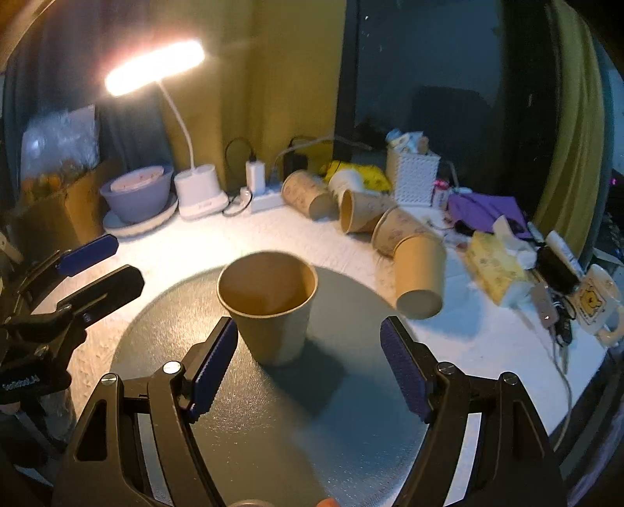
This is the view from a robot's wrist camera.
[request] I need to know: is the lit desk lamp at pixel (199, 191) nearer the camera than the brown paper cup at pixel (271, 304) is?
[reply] No
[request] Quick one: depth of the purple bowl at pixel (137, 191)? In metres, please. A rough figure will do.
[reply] 0.34 m
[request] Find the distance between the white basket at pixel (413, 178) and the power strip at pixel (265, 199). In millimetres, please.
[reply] 308 mm
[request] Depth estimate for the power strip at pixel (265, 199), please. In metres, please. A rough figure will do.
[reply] 0.45 m
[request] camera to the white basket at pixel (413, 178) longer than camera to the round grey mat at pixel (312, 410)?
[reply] Yes
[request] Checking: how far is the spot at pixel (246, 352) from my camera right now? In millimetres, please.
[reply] 208 mm
